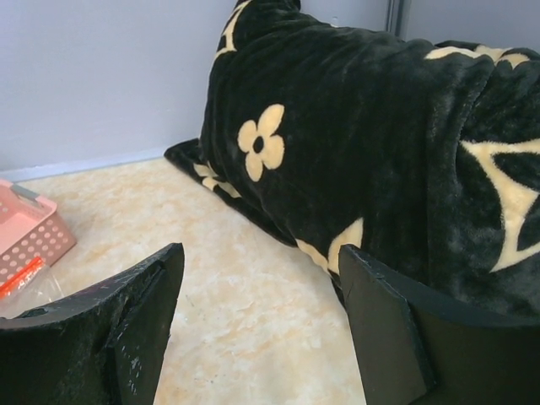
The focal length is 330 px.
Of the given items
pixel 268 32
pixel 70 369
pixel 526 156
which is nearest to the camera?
pixel 70 369

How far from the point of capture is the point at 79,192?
2.244 feet

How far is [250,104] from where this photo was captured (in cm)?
45.7

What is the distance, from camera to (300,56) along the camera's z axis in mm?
427

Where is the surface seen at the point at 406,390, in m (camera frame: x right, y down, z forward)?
(0.034, 0.046, 0.082)

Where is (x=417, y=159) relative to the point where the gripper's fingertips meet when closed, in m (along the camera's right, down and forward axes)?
(0.130, -0.060, 0.132)

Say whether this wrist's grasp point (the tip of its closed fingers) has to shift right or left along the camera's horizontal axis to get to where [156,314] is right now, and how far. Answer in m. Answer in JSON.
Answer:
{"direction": "left", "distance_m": 0.035}

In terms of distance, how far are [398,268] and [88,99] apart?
26.46 inches

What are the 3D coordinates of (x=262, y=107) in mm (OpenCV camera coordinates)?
(-9, -129, 438)

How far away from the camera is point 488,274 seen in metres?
0.260

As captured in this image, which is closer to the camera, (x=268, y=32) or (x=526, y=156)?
(x=526, y=156)

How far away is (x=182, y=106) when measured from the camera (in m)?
0.705

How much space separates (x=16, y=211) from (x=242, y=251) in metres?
0.481

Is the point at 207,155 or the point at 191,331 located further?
the point at 207,155

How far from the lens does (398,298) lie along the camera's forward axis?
0.283 feet

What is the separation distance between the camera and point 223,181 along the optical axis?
2.075 ft

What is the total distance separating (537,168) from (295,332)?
30.8 cm

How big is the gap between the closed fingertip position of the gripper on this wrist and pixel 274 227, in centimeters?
38.5

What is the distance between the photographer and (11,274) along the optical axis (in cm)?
49.1

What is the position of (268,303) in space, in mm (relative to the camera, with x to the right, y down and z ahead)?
(-2, 135, 454)

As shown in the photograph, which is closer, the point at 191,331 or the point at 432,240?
the point at 432,240

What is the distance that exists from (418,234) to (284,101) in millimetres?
226

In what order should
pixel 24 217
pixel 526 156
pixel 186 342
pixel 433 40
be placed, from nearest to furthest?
1. pixel 526 156
2. pixel 186 342
3. pixel 433 40
4. pixel 24 217

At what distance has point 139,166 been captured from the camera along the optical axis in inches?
28.52

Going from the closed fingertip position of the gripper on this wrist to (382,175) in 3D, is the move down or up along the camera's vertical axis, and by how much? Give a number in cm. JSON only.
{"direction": "up", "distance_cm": 4.7}

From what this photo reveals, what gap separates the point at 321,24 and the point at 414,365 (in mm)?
522

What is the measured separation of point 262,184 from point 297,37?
211mm
